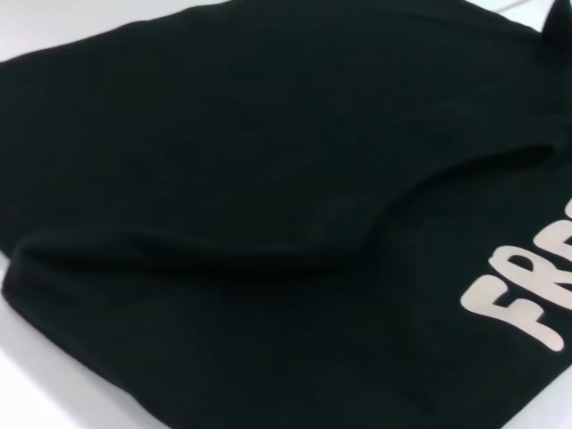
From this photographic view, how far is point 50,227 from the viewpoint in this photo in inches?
11.89

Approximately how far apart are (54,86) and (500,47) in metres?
0.376

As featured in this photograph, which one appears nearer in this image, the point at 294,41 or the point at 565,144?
the point at 565,144

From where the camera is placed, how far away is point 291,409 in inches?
8.85

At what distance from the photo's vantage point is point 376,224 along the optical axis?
30.9 centimetres

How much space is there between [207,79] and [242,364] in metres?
0.266

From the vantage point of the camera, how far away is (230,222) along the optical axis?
12.23 inches

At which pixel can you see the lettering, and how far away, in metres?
(528, 314), 0.265 metres

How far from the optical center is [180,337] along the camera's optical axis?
9.85 inches

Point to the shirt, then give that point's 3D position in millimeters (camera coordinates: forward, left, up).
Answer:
(223, 223), at (309, 32, -4)

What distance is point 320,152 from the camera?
367mm

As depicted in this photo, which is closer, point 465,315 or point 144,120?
point 465,315

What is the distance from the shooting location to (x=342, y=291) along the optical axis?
0.900 ft

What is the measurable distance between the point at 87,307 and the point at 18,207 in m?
0.093

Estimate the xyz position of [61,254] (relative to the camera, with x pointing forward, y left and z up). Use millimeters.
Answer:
(278, 111, -19)

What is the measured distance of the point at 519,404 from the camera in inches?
9.04

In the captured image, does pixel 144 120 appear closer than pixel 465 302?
No

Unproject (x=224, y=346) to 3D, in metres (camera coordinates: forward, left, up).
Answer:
(0.248, 0.025, -0.059)

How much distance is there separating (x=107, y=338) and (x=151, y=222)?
8.0 cm
